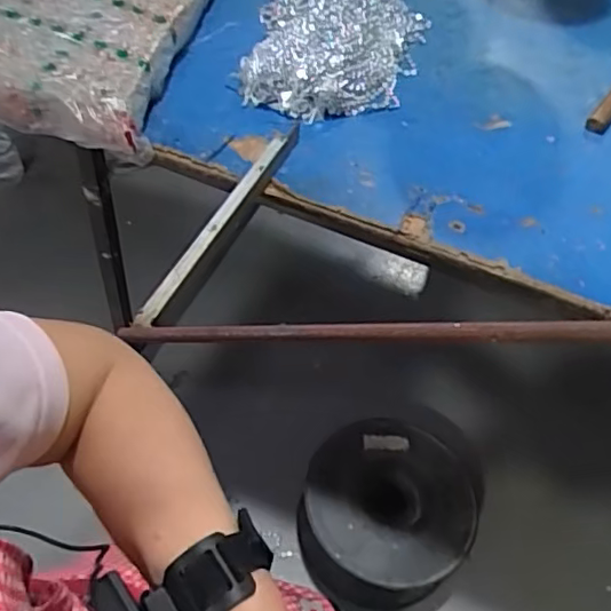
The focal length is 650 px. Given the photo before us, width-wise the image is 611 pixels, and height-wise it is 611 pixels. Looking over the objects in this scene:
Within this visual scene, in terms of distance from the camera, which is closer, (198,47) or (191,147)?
(191,147)

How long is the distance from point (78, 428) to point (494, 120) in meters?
0.712

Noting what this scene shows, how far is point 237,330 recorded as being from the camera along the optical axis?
51.0cm

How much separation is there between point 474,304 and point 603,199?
768 mm

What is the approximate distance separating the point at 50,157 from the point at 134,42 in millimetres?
1120

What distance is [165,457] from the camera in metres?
0.344

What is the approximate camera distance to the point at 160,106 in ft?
2.784

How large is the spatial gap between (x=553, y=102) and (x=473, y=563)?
0.811m

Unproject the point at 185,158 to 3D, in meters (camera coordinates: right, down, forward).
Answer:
(-0.141, -0.172, 0.769)

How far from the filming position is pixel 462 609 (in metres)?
1.159

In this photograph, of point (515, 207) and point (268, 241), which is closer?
point (515, 207)

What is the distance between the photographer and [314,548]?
117.2cm

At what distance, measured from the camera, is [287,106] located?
2.736ft

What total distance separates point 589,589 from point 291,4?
1.119 meters

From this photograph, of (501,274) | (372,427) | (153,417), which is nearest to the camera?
(153,417)

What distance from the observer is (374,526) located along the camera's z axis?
1097mm

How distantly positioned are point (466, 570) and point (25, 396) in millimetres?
1088

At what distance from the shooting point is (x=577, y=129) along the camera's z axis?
0.869m

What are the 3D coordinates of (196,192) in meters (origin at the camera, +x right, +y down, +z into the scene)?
(-0.303, -0.310, 1.806)

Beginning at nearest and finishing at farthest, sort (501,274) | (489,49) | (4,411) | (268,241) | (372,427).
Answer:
1. (4,411)
2. (501,274)
3. (489,49)
4. (372,427)
5. (268,241)

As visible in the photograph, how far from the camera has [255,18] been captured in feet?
3.170

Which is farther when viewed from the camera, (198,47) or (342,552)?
(342,552)

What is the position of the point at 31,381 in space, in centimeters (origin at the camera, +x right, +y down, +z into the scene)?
(-13.3, 3.7, 31.2)
